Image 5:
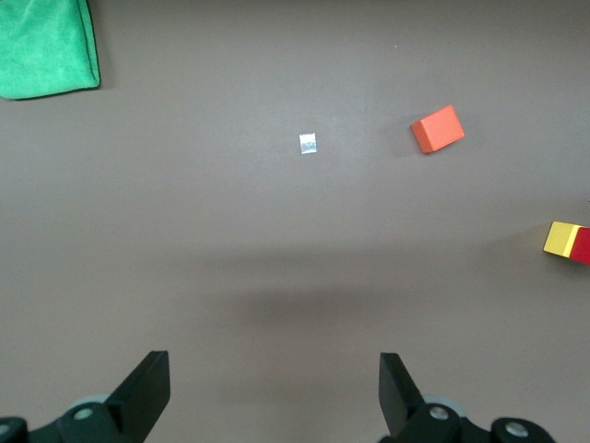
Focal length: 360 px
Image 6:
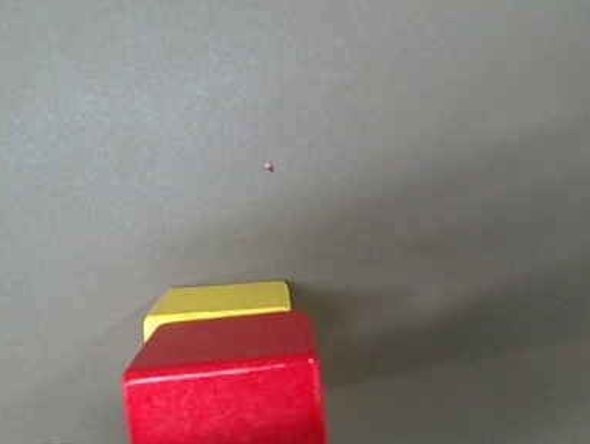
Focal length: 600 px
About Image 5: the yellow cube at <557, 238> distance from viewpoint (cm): 55.4
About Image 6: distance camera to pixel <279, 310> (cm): 20.1
